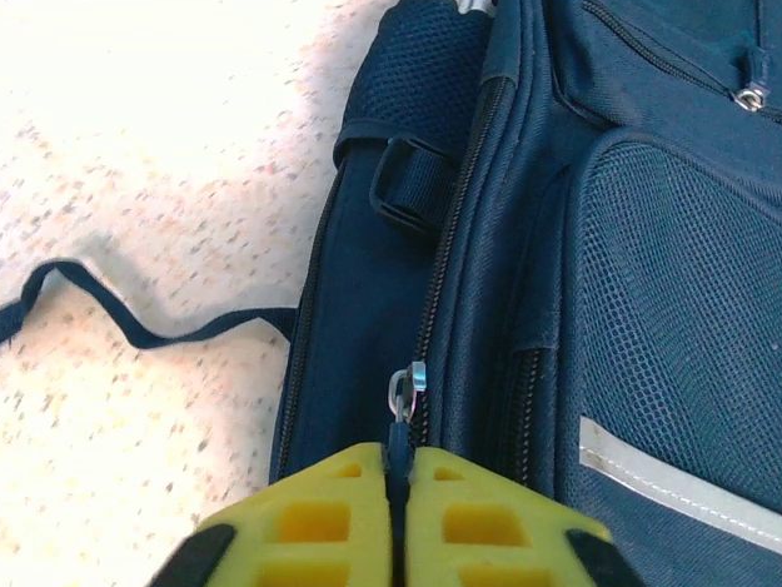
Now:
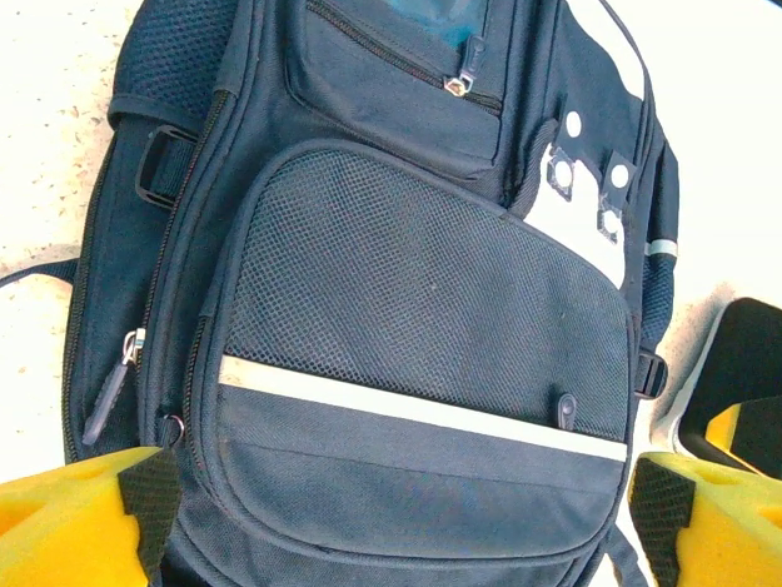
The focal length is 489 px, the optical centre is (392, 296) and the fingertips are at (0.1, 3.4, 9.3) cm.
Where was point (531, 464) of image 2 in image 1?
out of view
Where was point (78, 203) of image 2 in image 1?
[269, 262]
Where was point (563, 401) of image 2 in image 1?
out of view
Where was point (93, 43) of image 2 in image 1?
[293, 101]
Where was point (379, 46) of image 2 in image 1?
[655, 54]
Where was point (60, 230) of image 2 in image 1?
[253, 290]
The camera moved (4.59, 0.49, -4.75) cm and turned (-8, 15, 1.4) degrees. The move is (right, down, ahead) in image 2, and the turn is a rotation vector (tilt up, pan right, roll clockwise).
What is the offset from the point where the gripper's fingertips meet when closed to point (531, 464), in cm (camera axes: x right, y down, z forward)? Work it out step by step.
Match in image 1: out of view, so can't triangulate
Depth ~ 23.5 cm
Right of the camera = (x - centre x) * depth / focal length = (531 - 392) * 23.5 / 489 = 6.7 cm
Down from the camera = (y - centre y) * depth / focal length = (464 - 296) * 23.5 / 489 = 8.1 cm
From the fingertips = (right, down, depth) - fingertips = (6.7, 8.1, 23.5) - (0.1, 3.4, 9.3) = (6.6, 4.7, 14.2) cm
If I closed now, would that point be between the fingertips? no
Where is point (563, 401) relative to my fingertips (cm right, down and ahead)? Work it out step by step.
Match in image 1: out of view, so can't triangulate
Depth ~ 24.9 cm
Right of the camera = (x - centre x) * depth / focal length = (563 - 392) * 24.9 / 489 = 8.7 cm
Down from the camera = (y - centre y) * depth / focal length = (401 - 296) * 24.9 / 489 = 5.3 cm
From the fingertips = (right, down, depth) - fingertips = (8.7, 5.3, 24.9) - (0.1, 3.4, 9.3) = (8.6, 1.9, 15.6) cm
If I closed now, would that point be between the fingertips? no
